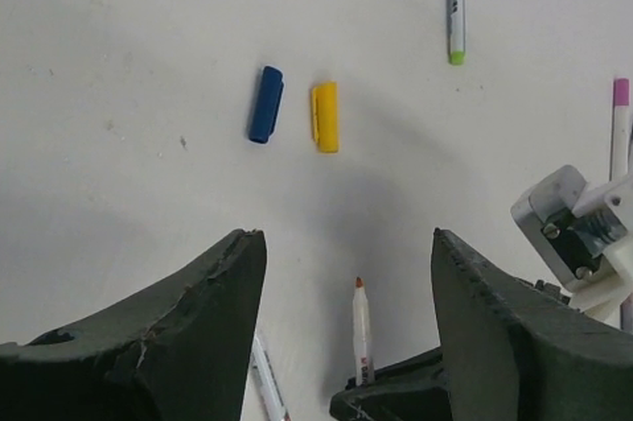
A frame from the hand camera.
can u tell if the yellow cap near x=325, y=112 is left or right of gripper left
Quick check: fingertips to the yellow cap near x=325, y=112, along the approach axis, how far? (in centimeters) Leave out the unit. 14.2
Could you estimate how far the white pen near x=361, y=301 is from the fingertips of the gripper? (in centimeters) Leave out the unit. 17.0
